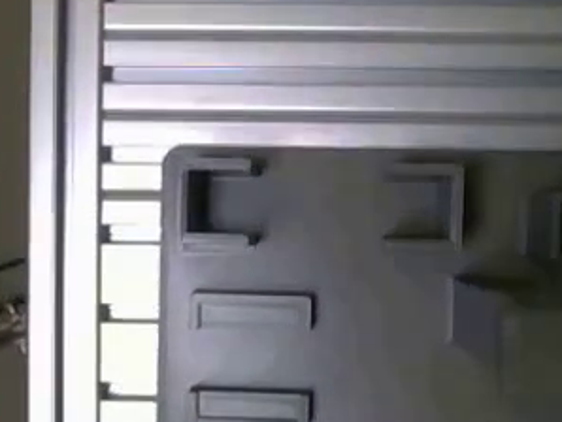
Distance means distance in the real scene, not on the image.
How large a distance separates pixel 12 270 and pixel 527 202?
3.242ft

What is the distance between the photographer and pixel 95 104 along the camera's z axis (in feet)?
1.241

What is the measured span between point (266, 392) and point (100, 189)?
0.132 meters

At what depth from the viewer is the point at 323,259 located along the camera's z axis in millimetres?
361

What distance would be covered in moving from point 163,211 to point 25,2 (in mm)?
944

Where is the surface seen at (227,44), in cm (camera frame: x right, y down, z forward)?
(-2.6, -8.2, 37.5)

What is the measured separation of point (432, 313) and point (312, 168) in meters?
0.092

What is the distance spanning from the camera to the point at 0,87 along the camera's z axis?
118.6cm

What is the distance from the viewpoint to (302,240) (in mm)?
362

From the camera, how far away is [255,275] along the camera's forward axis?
0.362 m

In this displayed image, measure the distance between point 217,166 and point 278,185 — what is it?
0.044 metres

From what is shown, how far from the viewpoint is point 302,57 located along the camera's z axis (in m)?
0.373

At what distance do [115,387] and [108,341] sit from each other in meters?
0.024

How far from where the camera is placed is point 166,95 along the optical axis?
376 mm

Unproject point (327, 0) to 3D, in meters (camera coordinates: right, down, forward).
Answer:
(0.023, -0.103, 0.373)

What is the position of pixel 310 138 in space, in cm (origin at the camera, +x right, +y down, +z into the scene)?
(1.5, -3.6, 37.1)

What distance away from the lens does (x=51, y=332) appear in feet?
1.229

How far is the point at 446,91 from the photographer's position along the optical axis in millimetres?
368
